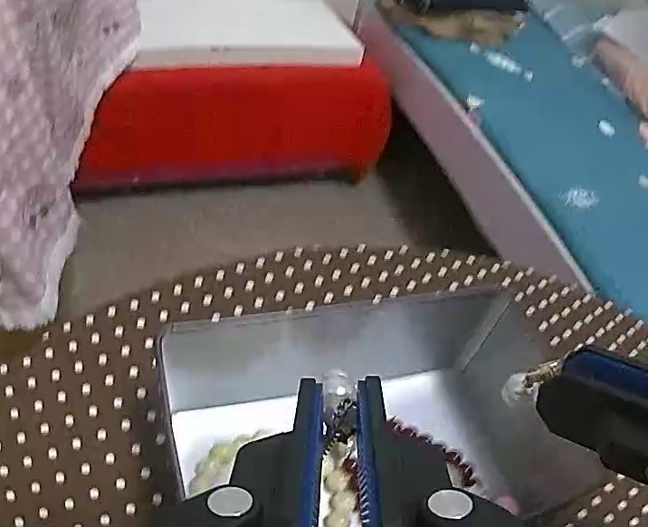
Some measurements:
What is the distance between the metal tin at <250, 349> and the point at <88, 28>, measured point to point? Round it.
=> 94 cm
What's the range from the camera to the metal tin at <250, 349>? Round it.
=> 20 cm
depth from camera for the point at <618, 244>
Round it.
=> 86 cm
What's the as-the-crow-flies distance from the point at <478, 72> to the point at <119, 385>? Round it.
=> 115 cm
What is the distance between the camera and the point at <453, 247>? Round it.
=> 140 cm
